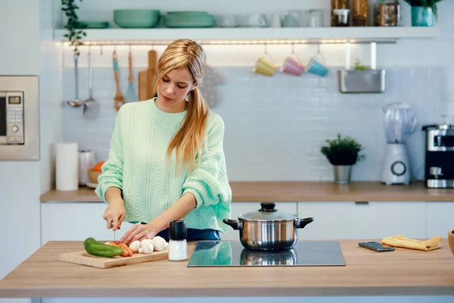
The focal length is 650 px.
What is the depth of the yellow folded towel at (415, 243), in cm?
233.4
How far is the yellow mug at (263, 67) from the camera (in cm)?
436.7
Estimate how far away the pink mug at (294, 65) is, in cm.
437.5
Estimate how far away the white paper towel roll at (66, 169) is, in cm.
407.8
